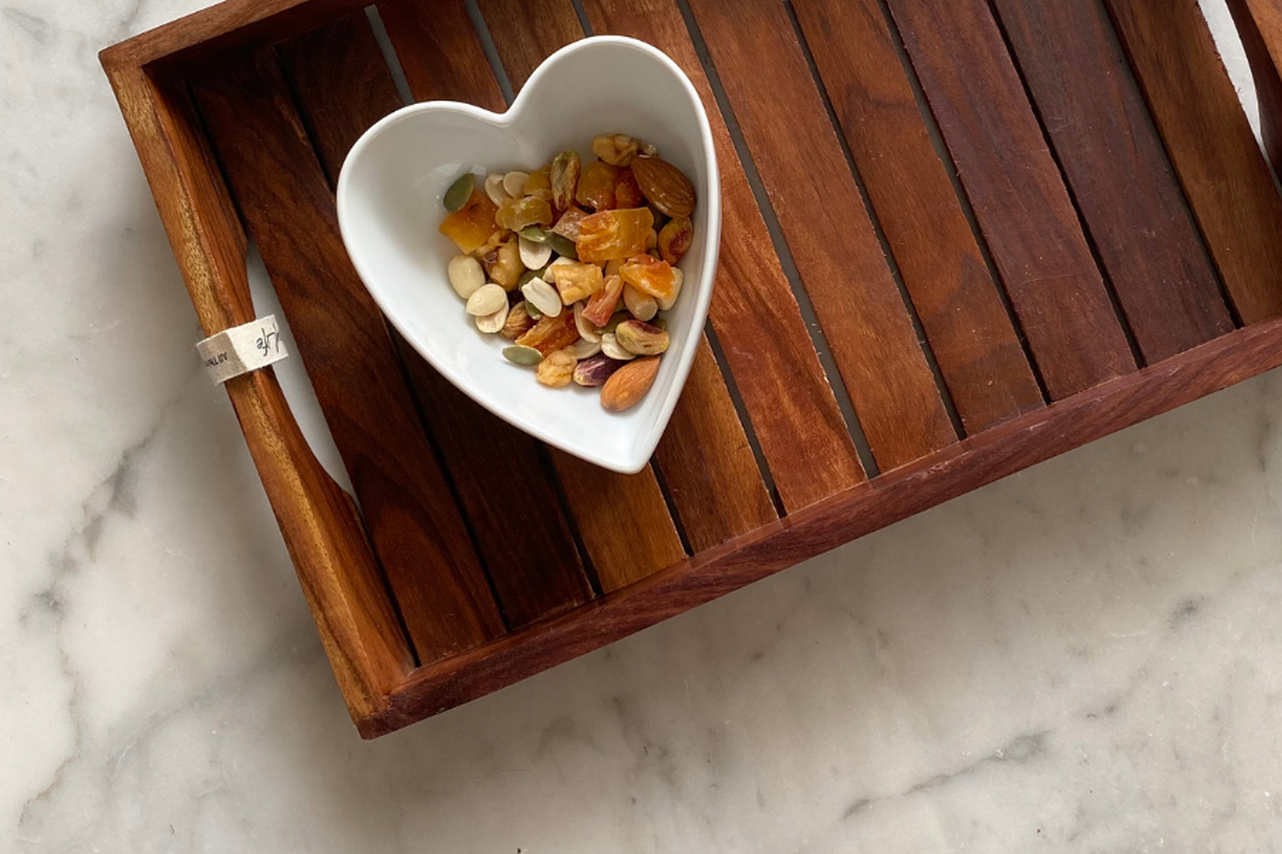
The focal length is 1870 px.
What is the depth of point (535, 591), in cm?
65.1
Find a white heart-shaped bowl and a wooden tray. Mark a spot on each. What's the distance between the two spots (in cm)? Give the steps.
White heart-shaped bowl: at (526, 142), depth ≈ 63.8 cm
Wooden tray: at (857, 165), depth ≈ 65.2 cm
Offset in the image plane ≈ 11.3 cm
Depth offset = 65.2 − 63.8 = 1.4 cm
Straight-line distance = √(offset in the image plane² + depth offset²) = √(11.3² + 1.4²) = 11.4 cm
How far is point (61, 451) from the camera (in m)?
0.712
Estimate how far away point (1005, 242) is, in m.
0.648
